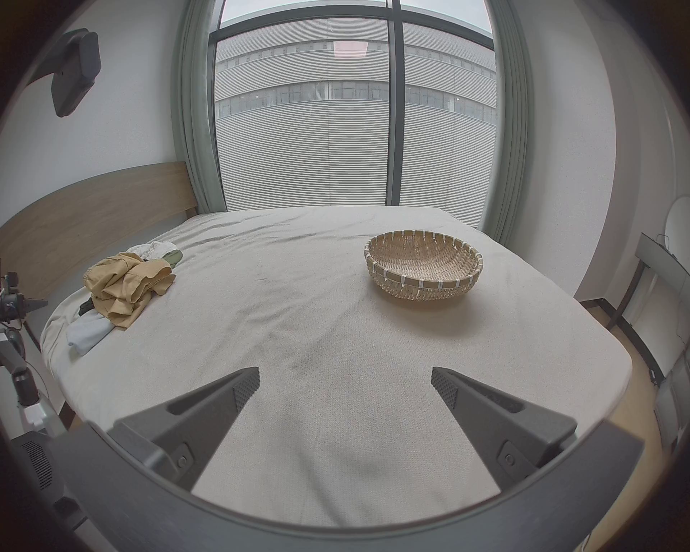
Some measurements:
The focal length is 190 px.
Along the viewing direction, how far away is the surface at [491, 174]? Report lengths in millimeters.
I'd say 1084 millimeters.
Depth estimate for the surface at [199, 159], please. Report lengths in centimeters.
103.9 centimeters or so.
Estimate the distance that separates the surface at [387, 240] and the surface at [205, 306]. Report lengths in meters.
It's about 0.487 meters.
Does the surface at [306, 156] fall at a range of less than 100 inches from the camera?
yes
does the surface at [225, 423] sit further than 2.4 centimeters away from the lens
yes
